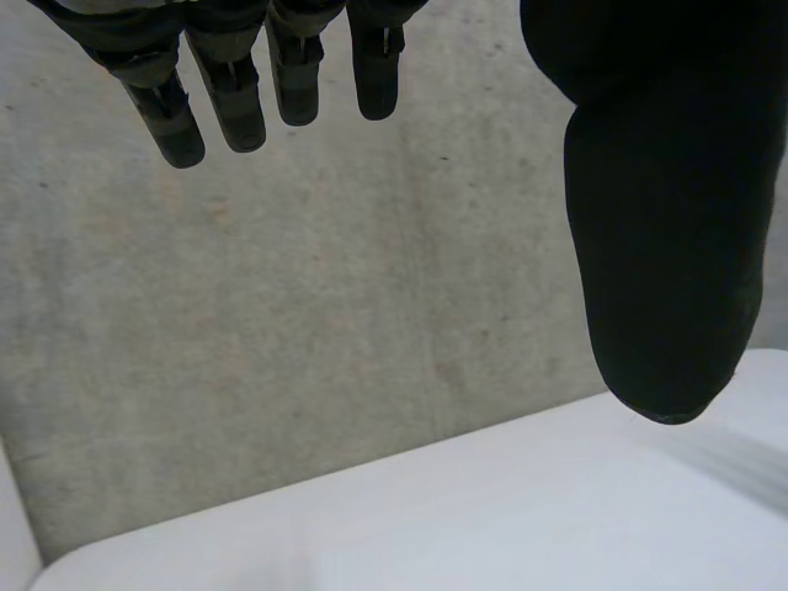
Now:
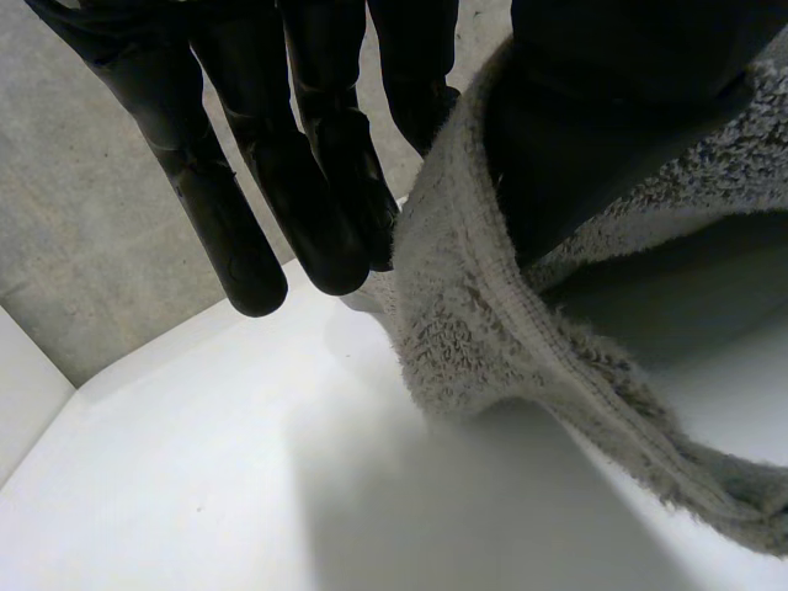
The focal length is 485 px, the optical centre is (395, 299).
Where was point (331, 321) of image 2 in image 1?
out of view
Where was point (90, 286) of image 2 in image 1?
[98, 468]
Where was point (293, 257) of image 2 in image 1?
[287, 484]
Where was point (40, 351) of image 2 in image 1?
[25, 523]
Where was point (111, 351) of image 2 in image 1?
[91, 531]
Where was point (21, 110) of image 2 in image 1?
[105, 315]
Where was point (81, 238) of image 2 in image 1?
[108, 426]
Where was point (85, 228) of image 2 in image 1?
[115, 419]
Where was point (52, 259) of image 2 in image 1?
[75, 438]
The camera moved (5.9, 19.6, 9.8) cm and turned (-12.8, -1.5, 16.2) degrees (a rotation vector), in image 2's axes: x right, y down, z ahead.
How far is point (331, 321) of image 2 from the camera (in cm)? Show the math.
Same point in image 1: out of view, so can't triangulate
Estimated depth ≈ 37.5 cm
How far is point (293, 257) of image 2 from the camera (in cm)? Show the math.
Same point in image 1: (287, 484)
Lens distortion: small
With the camera's turn undone = (287, 484) rotated by (12.8, 1.5, -16.2) degrees = (344, 388)
Parallax in y = 388 - 257 = 131 px
Pixels from centre = 388 - 299 = 89 px
Depth = (focal length * move down - pixels from centre * move ahead) / parallax = (485 * 19.6 - 89 * 9.8) / 131 = (9506 - 872.2) / 131 = 8633.8 / 131 = 65.9 cm
